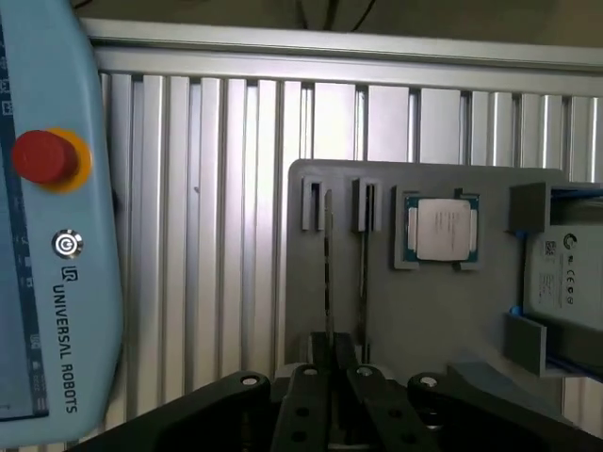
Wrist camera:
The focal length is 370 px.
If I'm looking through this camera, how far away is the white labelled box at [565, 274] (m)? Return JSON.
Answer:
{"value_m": 0.226}
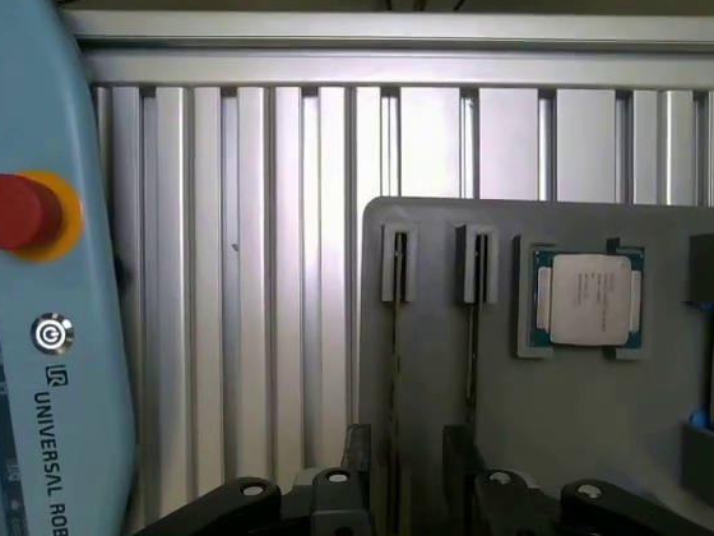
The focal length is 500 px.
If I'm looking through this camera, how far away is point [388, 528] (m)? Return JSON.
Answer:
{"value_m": 0.221}
